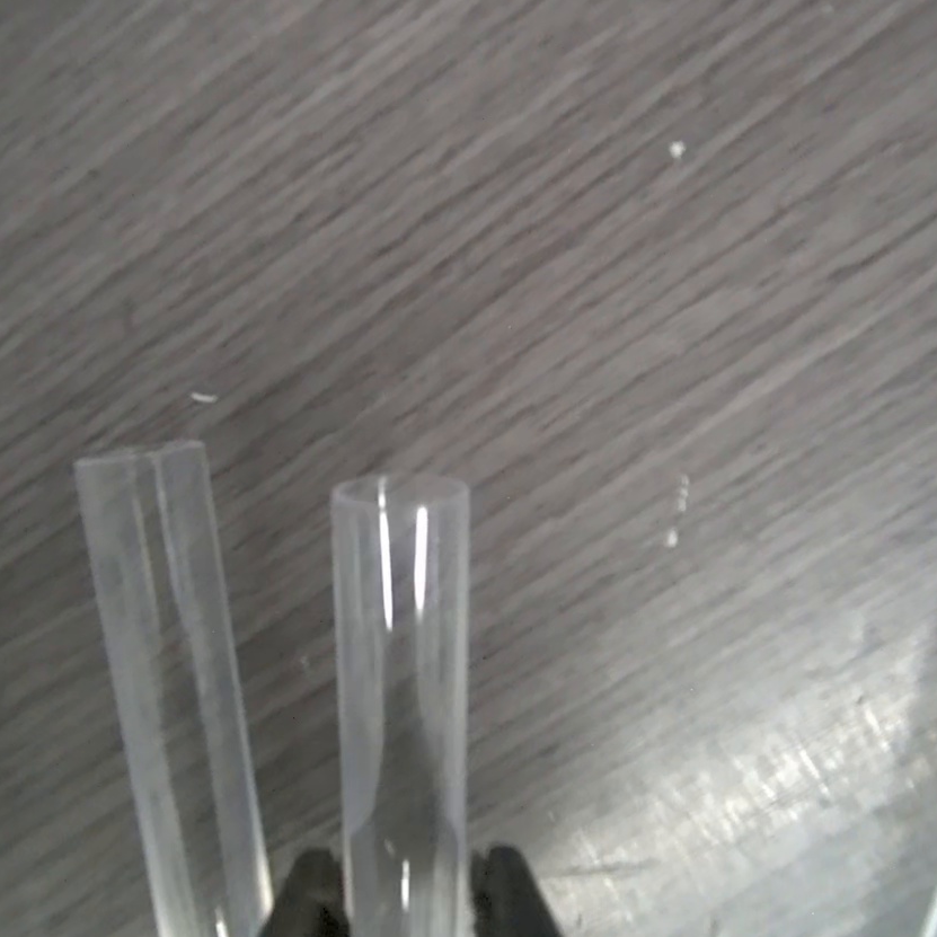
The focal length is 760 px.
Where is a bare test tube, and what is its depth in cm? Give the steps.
Pixel: (415, 794)
Edge pixels: (343, 821), (465, 821)
Size in the image = 465 - 343 = 122 px
True size ≈ 1.6 cm
Depth = focal length × true size / size in the image = 760 × 1.6 / 122 = 10.0 cm
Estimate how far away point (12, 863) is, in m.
0.109
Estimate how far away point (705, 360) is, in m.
0.096
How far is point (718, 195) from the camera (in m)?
0.093
